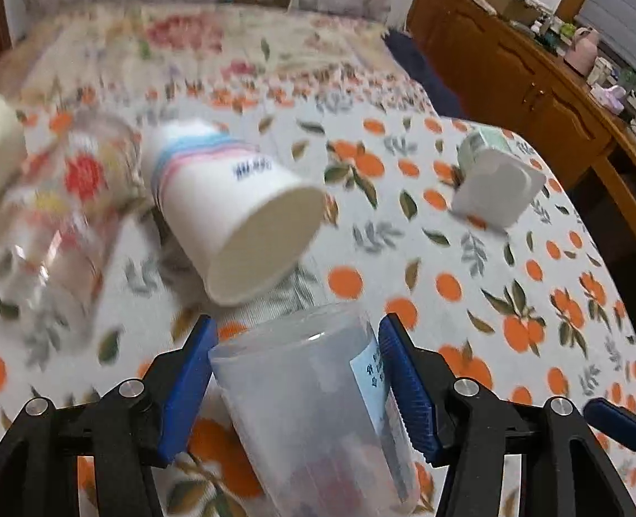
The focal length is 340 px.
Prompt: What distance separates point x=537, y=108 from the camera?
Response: It's 43.7 in away.

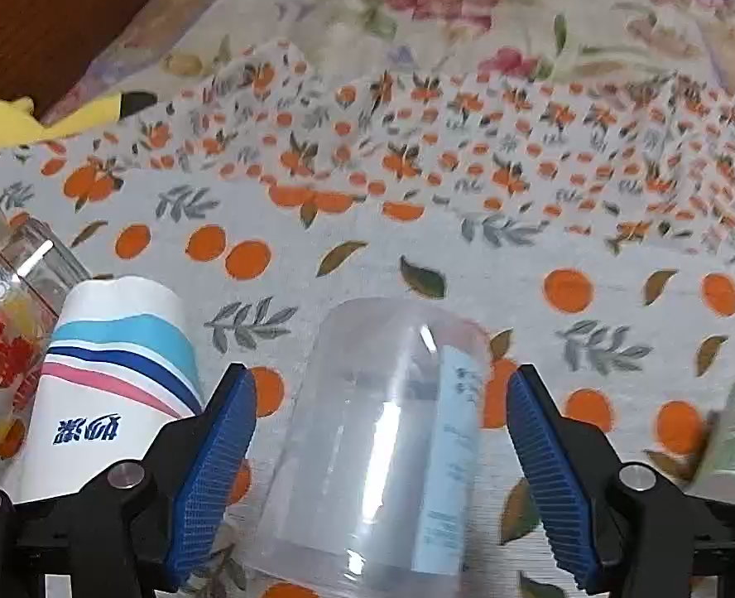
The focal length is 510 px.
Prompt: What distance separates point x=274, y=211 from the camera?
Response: It's 9.3 in away.

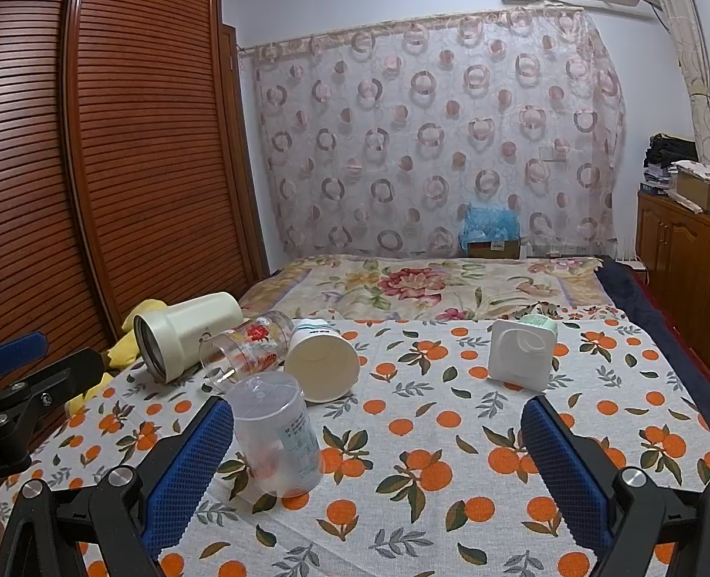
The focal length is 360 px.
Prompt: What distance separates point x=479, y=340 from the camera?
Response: It's 15.7 in away.

